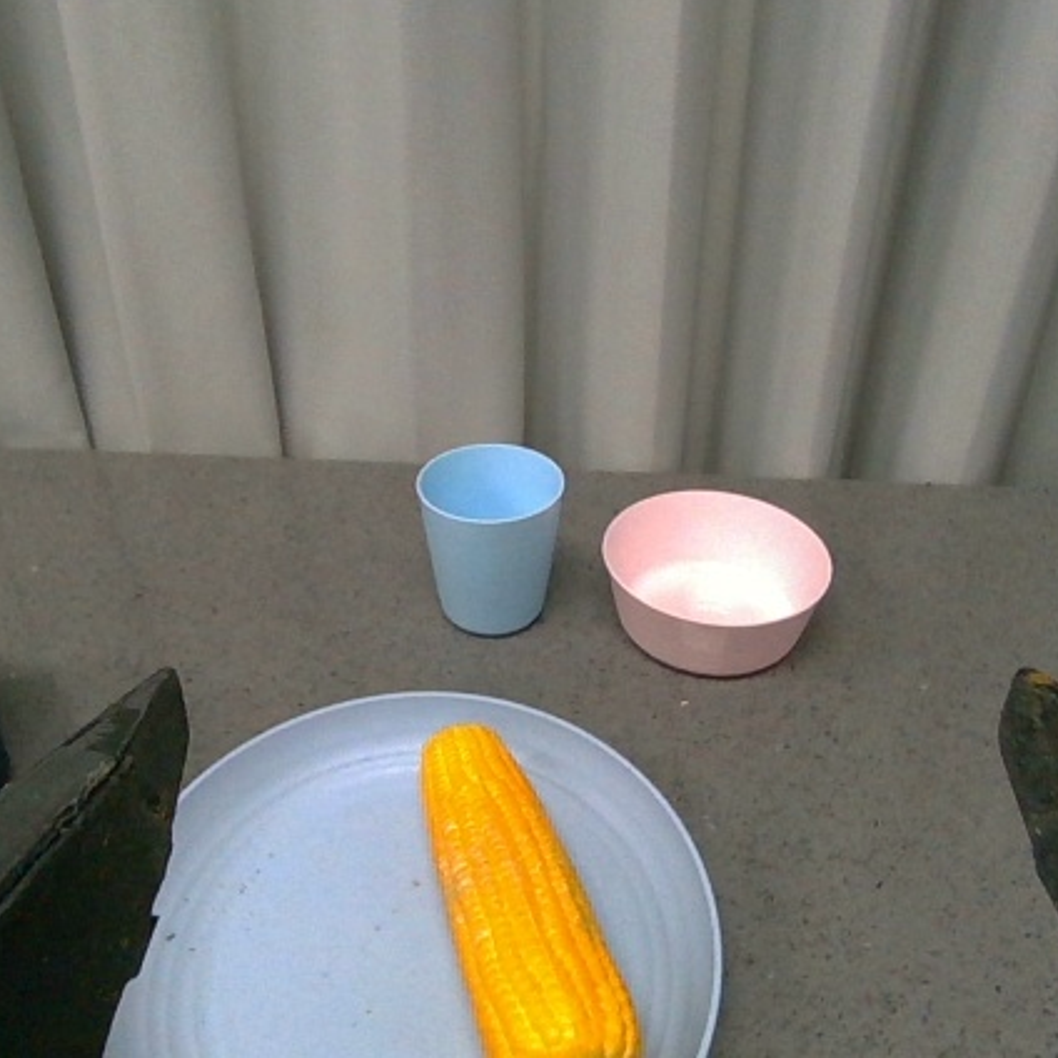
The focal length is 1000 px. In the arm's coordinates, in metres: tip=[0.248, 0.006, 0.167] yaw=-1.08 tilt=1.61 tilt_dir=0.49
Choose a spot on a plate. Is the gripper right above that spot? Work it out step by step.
Plate: at (295, 912)
Going straight down, the gripper lands: below the picture
Offset right in the picture ~ -0.094 m
Offset up in the picture ~ 0.187 m
Picture right, in the arm's axes = (cos(yaw), sin(yaw)) = (cos(-1.08), sin(-1.08)) = (0.471, -0.882)
Picture up, in the arm's axes = (-sin(yaw), cos(yaw)) = (0.882, 0.471)
Move = offset right * picture right + offset up * picture up = -0.094 * (0.471, -0.882) + 0.187 * (0.882, 0.471) = (0.121, 0.171) m
Goal = tip + move = (0.248, 0.006) + (0.121, 0.171) = (0.369, 0.177) m
Distance to move = sqrt(0.121**2 + 0.171**2) = 0.209 m
Lined up (within 0.02 m)? 0.209 >= 0.02, so no
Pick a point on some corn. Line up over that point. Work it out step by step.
Corn: at (522, 894)
Going straight down, the gripper lands: below the picture
Offset right in the picture ~ -0.004 m
Offset up in the picture ~ 0.158 m
Picture right, in the arm's axes = (cos(yaw), sin(yaw)) = (cos(-1.08), sin(-1.08)) = (0.471, -0.882)
Picture up, in the arm's axes = (-sin(yaw), cos(yaw)) = (0.882, 0.471)
Move = offset right * picture right + offset up * picture up = -0.004 * (0.471, -0.882) + 0.158 * (0.882, 0.471) = (0.137, 0.078) m
Goal = tip + move = (0.248, 0.006) + (0.137, 0.078) = (0.385, 0.084) m
Distance to move = sqrt(0.137**2 + 0.078**2) = 0.158 m
Lined up already (within 0.02 m)? 0.158 >= 0.02, so no
